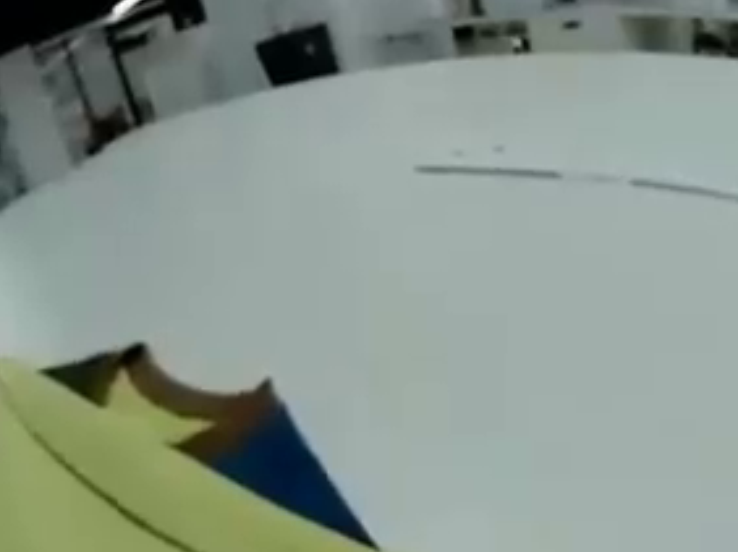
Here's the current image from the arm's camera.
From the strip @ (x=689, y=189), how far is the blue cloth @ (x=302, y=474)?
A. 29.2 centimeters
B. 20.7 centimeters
A
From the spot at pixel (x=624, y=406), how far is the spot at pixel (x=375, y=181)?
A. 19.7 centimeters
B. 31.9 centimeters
B
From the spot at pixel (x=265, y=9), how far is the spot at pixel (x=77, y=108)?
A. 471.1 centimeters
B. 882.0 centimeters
A
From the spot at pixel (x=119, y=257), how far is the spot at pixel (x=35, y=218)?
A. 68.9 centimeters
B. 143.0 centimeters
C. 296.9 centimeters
A
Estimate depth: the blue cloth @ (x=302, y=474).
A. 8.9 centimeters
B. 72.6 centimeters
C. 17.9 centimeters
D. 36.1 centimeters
C
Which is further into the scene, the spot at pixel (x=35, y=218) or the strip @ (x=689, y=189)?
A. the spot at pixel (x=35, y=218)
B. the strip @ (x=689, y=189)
A
